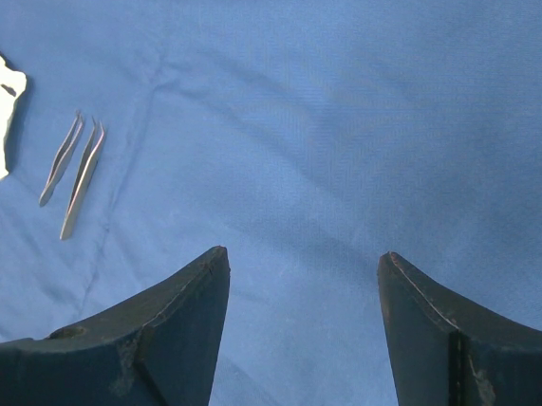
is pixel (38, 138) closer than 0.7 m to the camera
Yes
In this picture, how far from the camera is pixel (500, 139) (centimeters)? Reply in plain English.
Pixel (500, 139) lies at roughly 20.0 cm from the camera.
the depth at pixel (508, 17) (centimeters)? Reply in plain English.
The distance between the lens and pixel (508, 17) is 19.4 cm.
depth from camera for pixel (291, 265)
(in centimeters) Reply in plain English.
From the lens, pixel (291, 265) is about 26.9 cm away.
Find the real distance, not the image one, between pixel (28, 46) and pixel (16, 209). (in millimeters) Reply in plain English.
The distance of pixel (28, 46) from pixel (16, 209) is about 154 mm.
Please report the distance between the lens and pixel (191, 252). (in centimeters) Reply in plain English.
Pixel (191, 252) appears at a camera distance of 31.3 cm.
